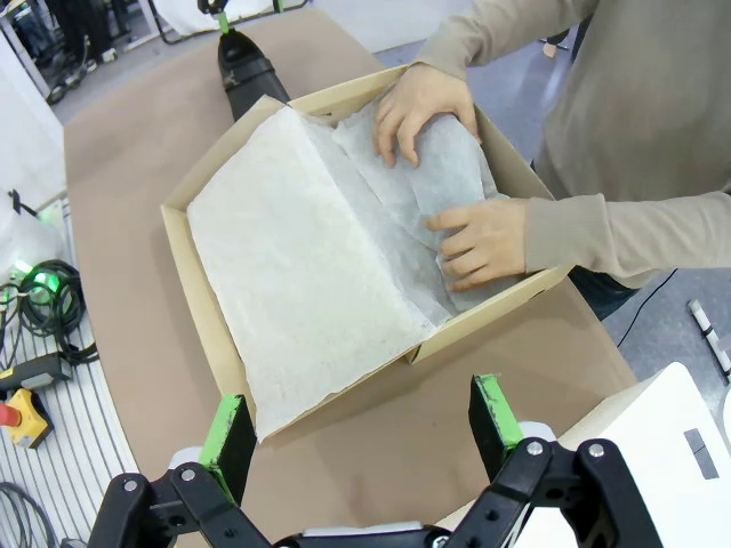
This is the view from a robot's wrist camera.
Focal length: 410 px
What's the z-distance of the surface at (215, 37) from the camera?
215.0 cm
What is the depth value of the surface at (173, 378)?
45.8 cm
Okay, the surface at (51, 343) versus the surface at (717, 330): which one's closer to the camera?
the surface at (51, 343)
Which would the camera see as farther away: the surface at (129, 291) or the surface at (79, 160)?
the surface at (79, 160)
